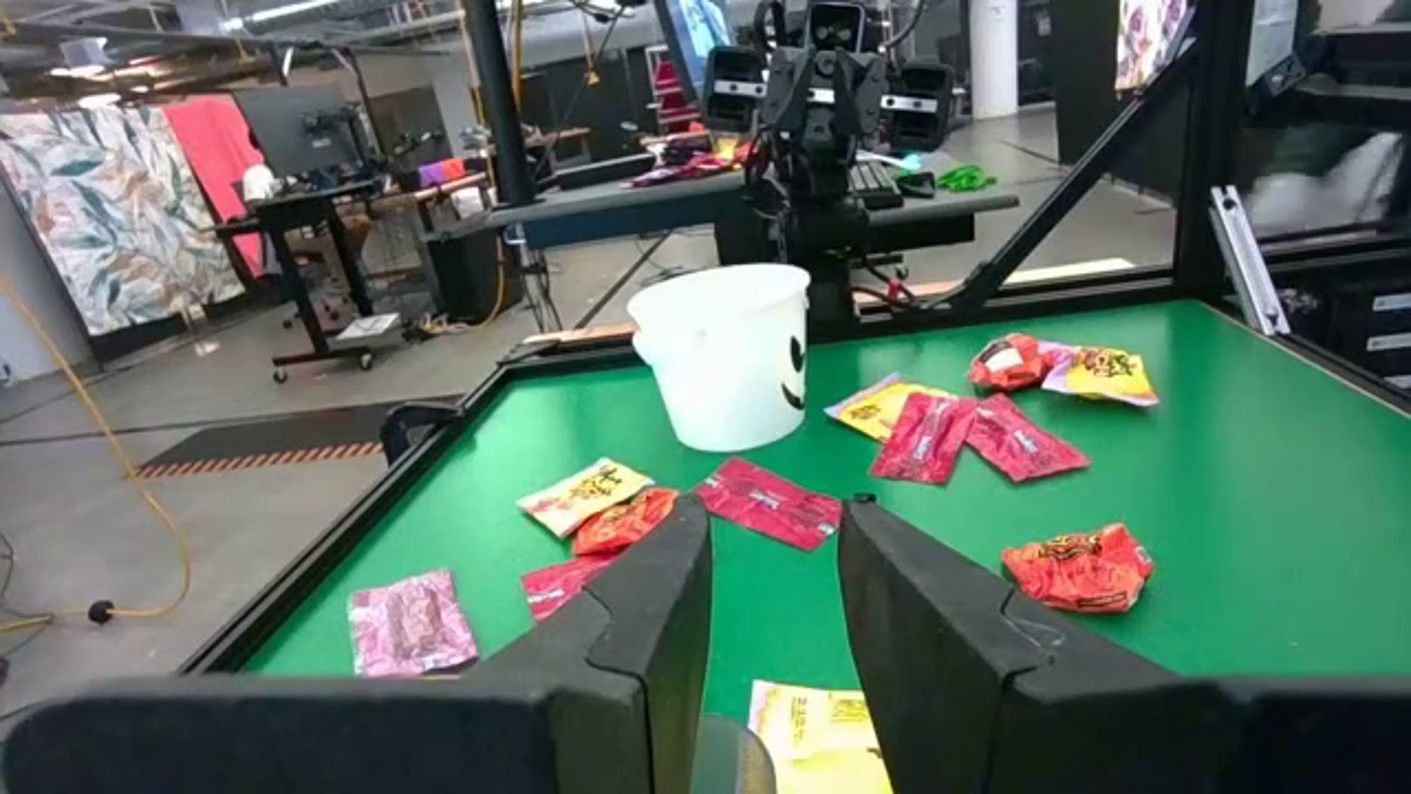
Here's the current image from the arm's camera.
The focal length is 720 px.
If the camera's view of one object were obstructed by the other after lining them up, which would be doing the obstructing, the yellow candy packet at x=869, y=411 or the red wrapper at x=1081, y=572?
the red wrapper
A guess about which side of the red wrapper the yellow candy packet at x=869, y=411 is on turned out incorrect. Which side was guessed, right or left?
right
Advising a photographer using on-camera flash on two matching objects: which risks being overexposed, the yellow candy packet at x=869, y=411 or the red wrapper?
the red wrapper
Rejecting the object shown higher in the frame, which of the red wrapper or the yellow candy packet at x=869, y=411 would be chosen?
the red wrapper
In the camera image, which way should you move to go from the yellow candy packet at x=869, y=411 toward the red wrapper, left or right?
right
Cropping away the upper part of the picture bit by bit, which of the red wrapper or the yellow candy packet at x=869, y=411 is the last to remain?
the red wrapper
